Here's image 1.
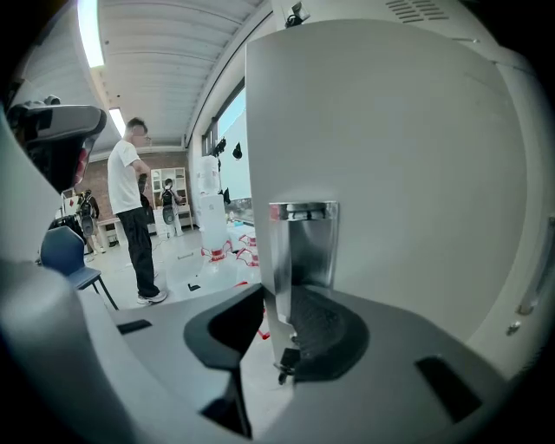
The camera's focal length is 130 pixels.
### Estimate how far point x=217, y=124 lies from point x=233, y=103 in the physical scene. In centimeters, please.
Roughly 78 centimeters.

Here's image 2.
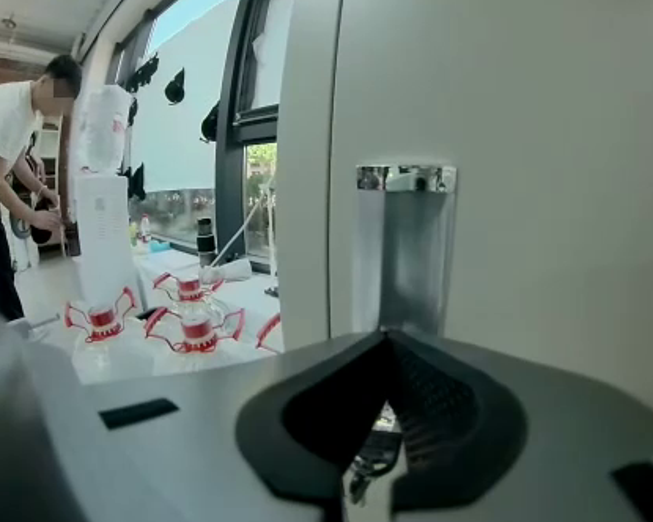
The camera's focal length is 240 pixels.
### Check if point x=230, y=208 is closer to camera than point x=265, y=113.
No.

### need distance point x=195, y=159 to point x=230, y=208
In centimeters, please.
Roughly 47 centimeters.

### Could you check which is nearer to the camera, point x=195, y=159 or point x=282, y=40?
Point x=282, y=40.

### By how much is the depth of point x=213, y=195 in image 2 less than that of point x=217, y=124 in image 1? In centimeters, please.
93 centimeters.

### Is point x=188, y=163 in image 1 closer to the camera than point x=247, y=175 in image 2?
No.

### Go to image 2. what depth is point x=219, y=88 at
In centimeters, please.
Roughly 107 centimeters.

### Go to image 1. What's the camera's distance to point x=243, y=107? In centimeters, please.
Roughly 146 centimeters.

